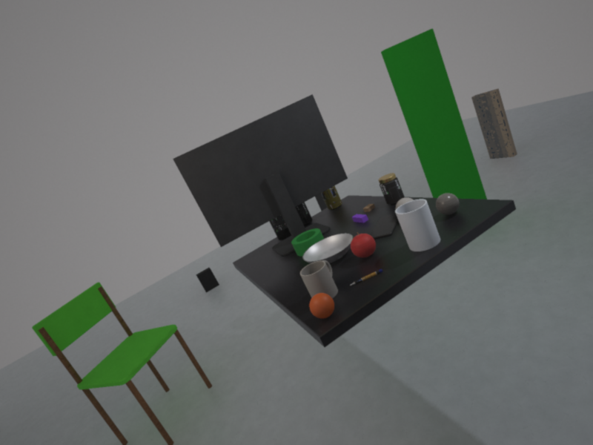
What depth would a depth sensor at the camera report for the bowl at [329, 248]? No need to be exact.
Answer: Roughly 1.2 m.
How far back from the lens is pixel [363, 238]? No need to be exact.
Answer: Maybe 1.0 m.
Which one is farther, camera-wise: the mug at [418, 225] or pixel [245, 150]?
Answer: That would be pixel [245, 150].
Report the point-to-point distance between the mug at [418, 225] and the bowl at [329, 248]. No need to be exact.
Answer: 0.4 m or so.
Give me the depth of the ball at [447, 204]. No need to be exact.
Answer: Roughly 1.0 m from the viewpoint.
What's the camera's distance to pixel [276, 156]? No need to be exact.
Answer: The depth is 1.4 m.
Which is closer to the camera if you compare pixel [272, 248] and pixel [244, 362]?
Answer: Pixel [272, 248] is nearer the lens.
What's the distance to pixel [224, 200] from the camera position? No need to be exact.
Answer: 1.3 m or so.
